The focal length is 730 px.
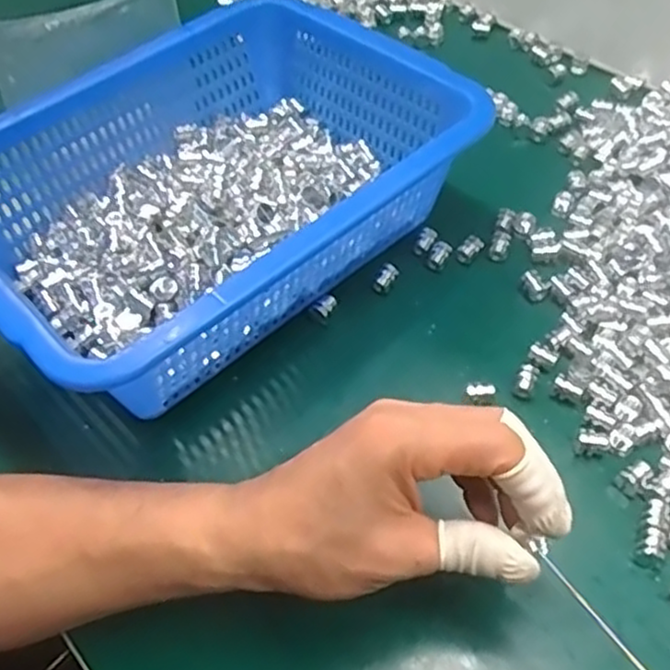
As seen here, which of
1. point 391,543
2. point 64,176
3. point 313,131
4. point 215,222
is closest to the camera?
point 391,543

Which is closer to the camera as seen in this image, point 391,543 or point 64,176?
point 391,543

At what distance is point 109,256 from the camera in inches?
17.30

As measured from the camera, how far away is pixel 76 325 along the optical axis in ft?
1.378

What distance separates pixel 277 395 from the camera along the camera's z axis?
461 mm

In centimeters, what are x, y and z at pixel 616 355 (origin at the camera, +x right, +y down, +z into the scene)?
(16.0, 1.2, 41.6)

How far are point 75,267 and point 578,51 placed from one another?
452 millimetres

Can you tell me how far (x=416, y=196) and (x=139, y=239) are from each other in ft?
0.567

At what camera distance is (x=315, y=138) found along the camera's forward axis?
0.532 m

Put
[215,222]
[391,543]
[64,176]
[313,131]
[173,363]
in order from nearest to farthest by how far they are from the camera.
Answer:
[391,543] < [173,363] < [215,222] < [64,176] < [313,131]

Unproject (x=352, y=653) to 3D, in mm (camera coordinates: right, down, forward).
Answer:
(8, 145, 333)

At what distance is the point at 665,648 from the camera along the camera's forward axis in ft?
1.094

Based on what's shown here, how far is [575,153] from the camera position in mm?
540

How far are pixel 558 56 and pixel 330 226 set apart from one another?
0.363 m

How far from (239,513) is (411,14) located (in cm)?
54.6

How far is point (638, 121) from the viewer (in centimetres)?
53.2

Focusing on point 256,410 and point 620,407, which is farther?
point 256,410

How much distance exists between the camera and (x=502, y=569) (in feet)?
0.957

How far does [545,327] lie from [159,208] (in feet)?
0.811

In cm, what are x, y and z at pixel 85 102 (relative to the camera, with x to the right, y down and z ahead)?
(-16.3, -15.1, 47.2)

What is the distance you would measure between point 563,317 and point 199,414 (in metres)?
0.225

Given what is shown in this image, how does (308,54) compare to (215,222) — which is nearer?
(215,222)

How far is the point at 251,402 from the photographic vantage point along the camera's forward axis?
451mm
